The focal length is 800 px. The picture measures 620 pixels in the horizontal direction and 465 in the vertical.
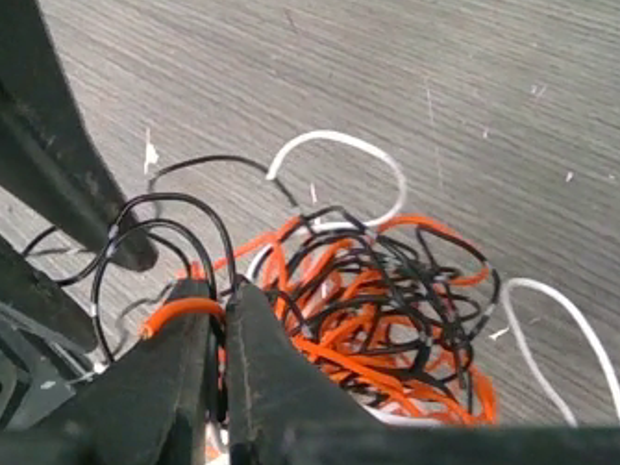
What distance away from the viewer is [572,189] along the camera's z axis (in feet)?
0.908

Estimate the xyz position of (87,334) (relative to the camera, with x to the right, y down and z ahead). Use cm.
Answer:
(-4.7, 2.1, 16.6)

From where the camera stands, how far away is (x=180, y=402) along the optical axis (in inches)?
3.48

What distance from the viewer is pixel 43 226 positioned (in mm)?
421

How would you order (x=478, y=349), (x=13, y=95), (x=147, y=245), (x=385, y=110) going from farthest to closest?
(x=385, y=110)
(x=478, y=349)
(x=147, y=245)
(x=13, y=95)

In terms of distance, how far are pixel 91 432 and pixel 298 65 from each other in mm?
287

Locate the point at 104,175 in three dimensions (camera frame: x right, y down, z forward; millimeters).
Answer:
(-41, -11, 154)

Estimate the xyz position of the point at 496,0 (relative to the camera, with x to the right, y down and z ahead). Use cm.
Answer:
(6.9, -8.7, 30.5)

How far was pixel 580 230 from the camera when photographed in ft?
0.894

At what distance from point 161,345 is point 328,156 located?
23.0 centimetres

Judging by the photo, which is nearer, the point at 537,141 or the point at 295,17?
the point at 537,141

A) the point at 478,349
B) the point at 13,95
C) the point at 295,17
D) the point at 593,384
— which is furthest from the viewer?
the point at 295,17

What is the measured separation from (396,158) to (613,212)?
0.270 ft

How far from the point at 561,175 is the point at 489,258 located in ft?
0.122

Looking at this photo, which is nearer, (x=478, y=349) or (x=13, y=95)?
(x=13, y=95)

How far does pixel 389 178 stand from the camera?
31.4 cm

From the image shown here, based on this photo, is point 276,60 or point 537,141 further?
point 276,60

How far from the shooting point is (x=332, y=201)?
1.069ft

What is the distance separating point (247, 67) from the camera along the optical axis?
0.365 m

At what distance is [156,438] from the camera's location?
0.077m

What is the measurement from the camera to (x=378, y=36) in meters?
0.330

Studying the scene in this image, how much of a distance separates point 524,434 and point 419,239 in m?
0.267
